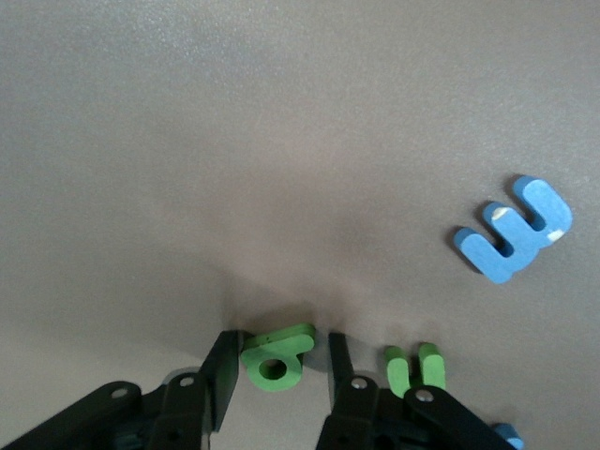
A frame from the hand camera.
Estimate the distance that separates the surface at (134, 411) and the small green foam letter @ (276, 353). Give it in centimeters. About 5.8 centimeters apart.
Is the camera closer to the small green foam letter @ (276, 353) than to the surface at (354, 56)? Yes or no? No.
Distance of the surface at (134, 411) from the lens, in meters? 0.108 meters, roughly.
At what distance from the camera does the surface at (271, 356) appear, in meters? I'd estimate 0.151 meters.
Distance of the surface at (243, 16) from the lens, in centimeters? Looks like 12.1 centimeters.
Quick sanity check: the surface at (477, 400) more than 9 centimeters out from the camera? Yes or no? Yes.
